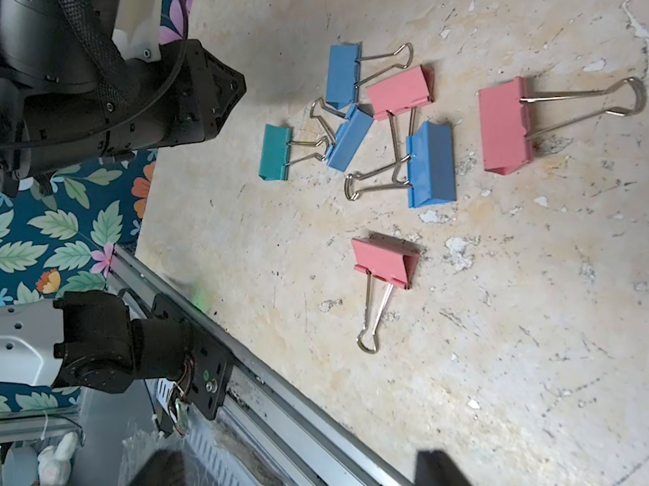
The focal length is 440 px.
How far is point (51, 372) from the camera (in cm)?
40.1
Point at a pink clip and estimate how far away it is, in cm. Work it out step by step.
Position in the image: (399, 95)
Edge pixels: (371, 103), (427, 83)
Apparent span = √((427 − 371)² + (103 − 83)²) = 59 px
True span ≈ 4.5 cm
Distance from the camera = focal length × true span ÷ apparent span = 440 × 4.5 ÷ 59 = 33.6 cm
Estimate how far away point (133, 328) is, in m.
0.479
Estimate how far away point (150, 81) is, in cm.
27.4
